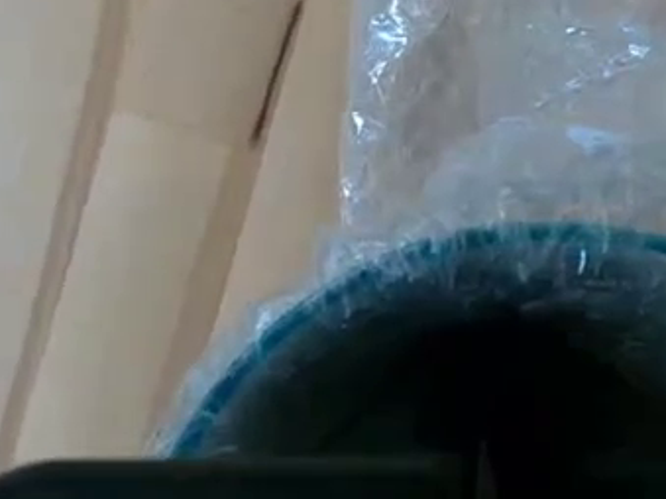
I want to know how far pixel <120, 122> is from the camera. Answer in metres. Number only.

0.174

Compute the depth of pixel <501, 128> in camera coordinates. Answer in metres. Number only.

0.152

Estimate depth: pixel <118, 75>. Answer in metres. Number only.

0.174

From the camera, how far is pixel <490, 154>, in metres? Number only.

0.153

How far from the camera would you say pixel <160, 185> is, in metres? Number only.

0.173

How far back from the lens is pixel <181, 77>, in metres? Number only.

0.170

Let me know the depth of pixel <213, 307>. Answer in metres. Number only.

0.171

